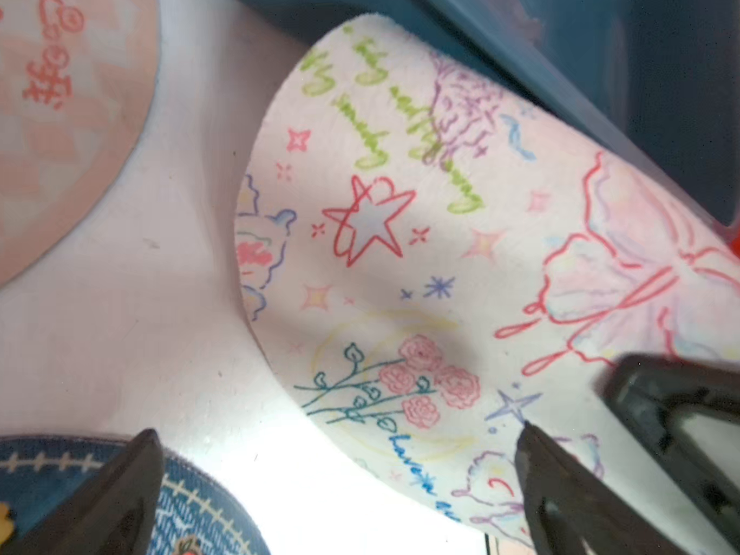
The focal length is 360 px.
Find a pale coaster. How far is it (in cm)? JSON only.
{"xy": [432, 239], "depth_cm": 10.1}
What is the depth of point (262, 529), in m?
0.127
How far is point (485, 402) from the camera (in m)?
0.111
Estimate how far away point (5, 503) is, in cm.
9.3
